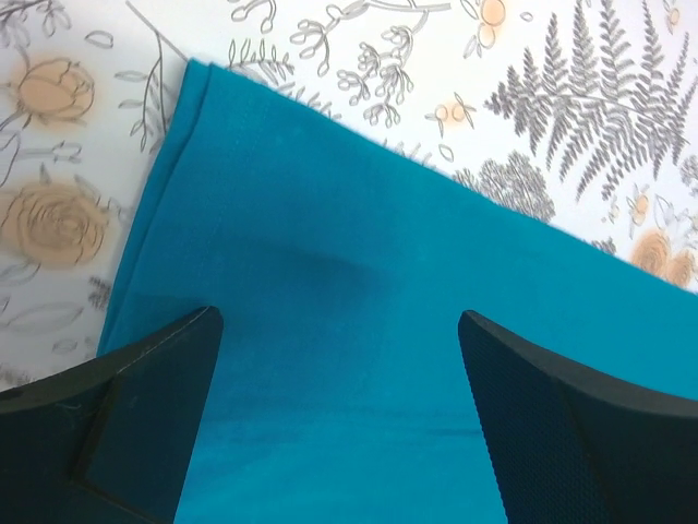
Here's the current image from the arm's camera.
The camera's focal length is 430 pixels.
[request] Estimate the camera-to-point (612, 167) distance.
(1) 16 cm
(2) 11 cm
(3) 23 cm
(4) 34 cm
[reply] (3)
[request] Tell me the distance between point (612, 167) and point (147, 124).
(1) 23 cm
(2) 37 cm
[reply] (1)
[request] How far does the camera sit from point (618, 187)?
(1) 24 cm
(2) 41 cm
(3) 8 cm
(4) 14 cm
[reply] (1)
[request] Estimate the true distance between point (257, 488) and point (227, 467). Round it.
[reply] 2 cm
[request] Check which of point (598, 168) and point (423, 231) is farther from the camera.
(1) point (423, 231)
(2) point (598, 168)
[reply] (2)
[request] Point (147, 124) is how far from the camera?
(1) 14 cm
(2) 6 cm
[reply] (1)
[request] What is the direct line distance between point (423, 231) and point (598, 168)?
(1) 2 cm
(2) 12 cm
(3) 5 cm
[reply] (2)
